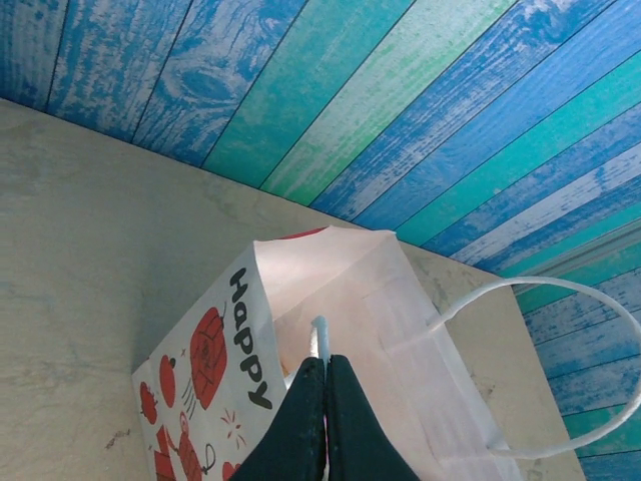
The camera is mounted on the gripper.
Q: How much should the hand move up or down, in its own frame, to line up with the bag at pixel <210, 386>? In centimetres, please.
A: down: 9.5
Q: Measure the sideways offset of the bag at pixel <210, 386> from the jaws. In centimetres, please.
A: left: 6.2
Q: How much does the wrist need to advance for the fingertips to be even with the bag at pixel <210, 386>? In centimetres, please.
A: 8.4
